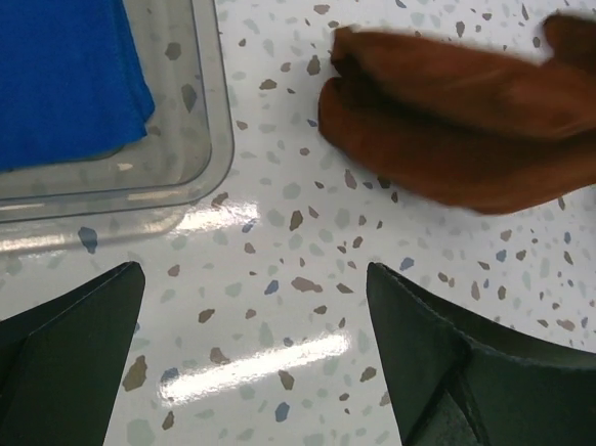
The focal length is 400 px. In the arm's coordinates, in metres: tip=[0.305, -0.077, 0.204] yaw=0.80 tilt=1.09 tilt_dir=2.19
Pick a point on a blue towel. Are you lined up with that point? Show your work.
Blue towel: at (44, 87)
Spot straight below the gripper: (182, 282)
Gap right in the picture ≈ -0.115 m
Gap up in the picture ≈ 0.144 m
Picture right, in the arm's axes = (cos(yaw), sin(yaw)) = (cos(0.80), sin(0.80)) = (0.697, 0.717)
Picture up, in the arm's axes = (-sin(yaw), cos(yaw)) = (-0.717, 0.697)
Move = gap right × picture right + gap up × picture up = -0.115 × (0.697, 0.717) + 0.144 × (-0.717, 0.697) = (-0.183, 0.018) m
New position = tip + move = (0.305, -0.077) + (-0.183, 0.018) = (0.122, -0.059) m
Length of the move = √((-0.183)² + 0.018²) = 0.184 m
Lined up (within 0.02 m)? 0.184 ≥ 0.02, so no
